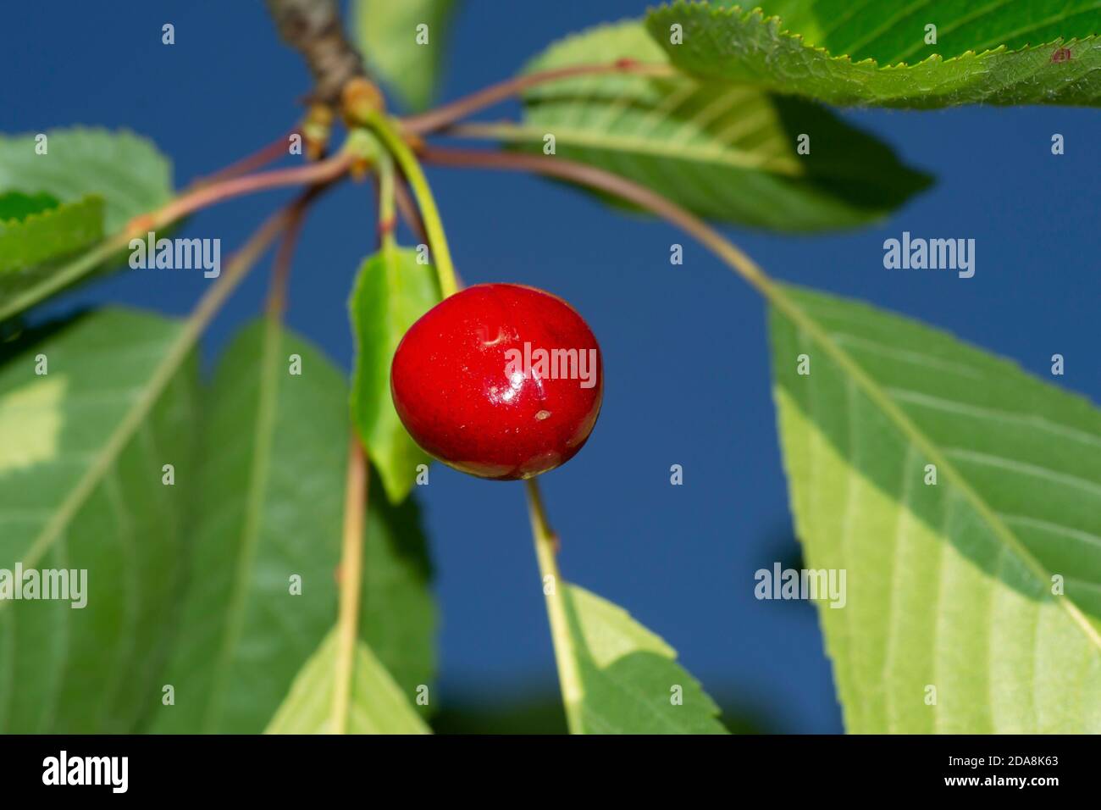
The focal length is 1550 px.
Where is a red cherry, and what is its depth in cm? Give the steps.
Location: (498, 381)
Edge pixels: (390, 380), (604, 385)
Size in the image = √((604 - 390)² + (385 - 380)²) = 214 px
True size ≈ 2.2 cm
Distance = focal length · true size / size in the image = 1550 · 2.2 / 214 = 15.9 cm
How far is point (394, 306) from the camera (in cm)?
18.4
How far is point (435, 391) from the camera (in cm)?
15.9
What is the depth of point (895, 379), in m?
0.207
